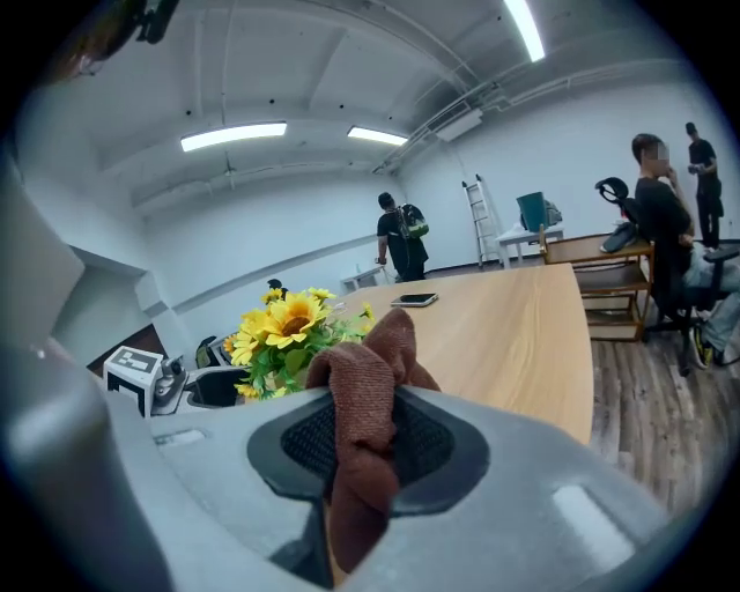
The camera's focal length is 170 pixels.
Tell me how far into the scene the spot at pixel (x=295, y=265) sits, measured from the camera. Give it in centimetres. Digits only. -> 300
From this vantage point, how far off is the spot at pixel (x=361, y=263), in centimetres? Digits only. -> 379
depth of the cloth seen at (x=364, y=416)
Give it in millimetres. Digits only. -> 84
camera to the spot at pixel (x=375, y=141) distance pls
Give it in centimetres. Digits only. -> 301
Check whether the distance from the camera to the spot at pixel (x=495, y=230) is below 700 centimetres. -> Yes
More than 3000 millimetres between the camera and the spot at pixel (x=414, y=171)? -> Yes
